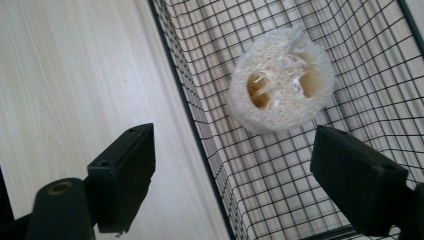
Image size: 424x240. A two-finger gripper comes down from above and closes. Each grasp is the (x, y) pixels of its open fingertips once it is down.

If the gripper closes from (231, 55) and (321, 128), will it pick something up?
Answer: Yes

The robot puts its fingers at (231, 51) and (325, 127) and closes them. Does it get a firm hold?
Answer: Yes

